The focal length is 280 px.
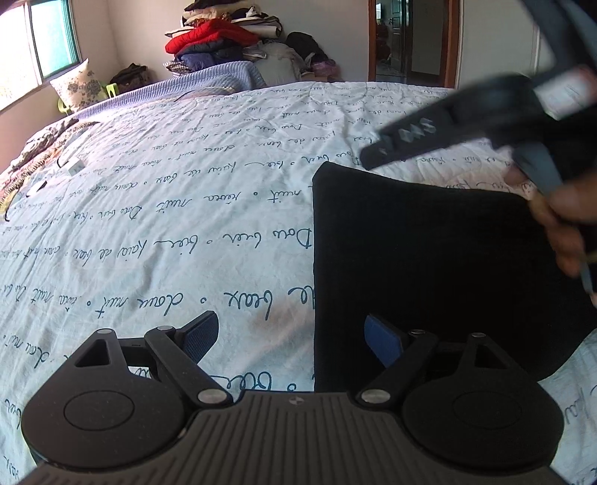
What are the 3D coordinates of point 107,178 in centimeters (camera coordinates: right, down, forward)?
(-31.1, -11.8, 37.4)

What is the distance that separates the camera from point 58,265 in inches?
9.46

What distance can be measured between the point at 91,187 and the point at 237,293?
1.172 ft

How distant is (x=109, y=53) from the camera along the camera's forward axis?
1.915 metres

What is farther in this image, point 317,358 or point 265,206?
point 265,206

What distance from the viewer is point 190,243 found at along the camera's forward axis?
0.244 meters

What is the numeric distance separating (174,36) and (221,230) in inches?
97.36

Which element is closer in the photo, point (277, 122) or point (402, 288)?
point (402, 288)

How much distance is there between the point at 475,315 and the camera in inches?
5.87

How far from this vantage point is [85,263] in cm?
24.0

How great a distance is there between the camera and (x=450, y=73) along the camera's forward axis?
122.1 centimetres

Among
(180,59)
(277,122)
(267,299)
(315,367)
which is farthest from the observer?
(180,59)

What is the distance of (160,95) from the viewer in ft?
3.589

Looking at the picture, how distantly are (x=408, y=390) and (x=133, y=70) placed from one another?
129.52 inches

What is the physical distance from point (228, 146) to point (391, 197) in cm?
26.0

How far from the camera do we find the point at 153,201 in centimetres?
30.3

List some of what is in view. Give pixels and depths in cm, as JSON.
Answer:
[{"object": "pale blue quilt", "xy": [168, 231], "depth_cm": 26.0}]

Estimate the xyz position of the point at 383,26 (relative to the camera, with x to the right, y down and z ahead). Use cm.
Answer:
(145.3, -364.6, 328.2)
